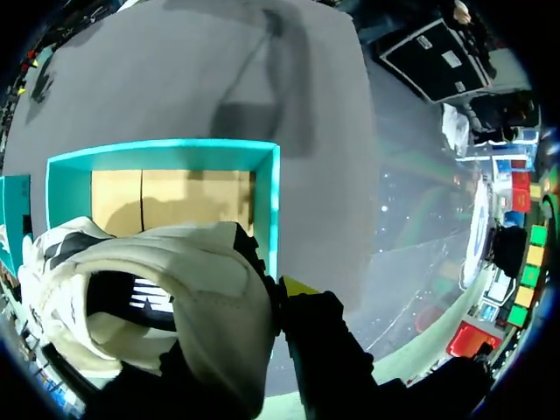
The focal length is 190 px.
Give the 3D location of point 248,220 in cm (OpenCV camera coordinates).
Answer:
(-4.4, 2.0, 32.6)

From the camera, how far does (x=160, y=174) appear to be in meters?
0.282

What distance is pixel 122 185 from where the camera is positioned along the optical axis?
0.263 m

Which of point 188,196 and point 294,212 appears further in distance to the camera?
point 294,212

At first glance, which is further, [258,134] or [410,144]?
[410,144]

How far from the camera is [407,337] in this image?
1.731 metres

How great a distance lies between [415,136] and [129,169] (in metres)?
2.154

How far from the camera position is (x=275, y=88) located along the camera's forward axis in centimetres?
31.9

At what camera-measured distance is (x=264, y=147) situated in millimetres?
186

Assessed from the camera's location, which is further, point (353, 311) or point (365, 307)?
point (365, 307)

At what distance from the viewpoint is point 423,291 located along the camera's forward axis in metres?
1.643

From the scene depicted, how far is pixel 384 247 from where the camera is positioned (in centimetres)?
133.4

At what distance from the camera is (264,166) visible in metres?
0.232

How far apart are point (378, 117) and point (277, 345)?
1.654 metres

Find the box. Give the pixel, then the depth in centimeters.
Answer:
(167, 147), 16.8 centimeters

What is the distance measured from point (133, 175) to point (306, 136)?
1.123 ft

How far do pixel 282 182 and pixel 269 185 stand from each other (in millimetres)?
139

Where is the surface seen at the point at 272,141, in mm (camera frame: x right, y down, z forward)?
(-2, -126, 329)
